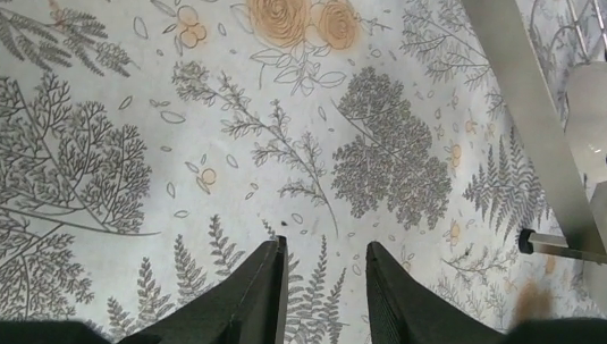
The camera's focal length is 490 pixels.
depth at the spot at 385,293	10 centimeters
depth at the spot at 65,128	19 centimeters
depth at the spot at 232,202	24 centimeters
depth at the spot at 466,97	36 centimeters
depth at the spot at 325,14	27 centimeters
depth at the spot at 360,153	29 centimeters
